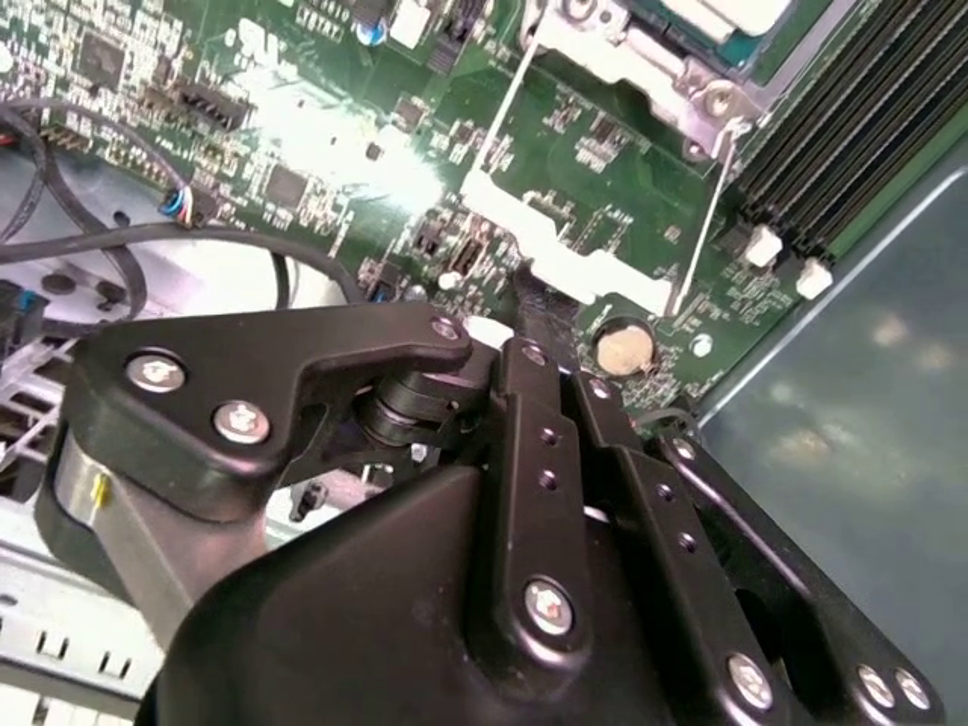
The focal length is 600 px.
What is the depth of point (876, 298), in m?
0.175
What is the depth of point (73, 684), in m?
0.190
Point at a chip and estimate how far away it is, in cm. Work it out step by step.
Pixel: (99, 59)
Edge pixels: (77, 55), (123, 67)
Apparent size = √((123 - 77)² + (67 - 55)²) = 48 px
True size ≈ 1.2 cm
Distance from the camera = focal length · true size / apparent size = 600 · 1.2 / 48 = 15.0 cm
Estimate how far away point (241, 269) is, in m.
0.215
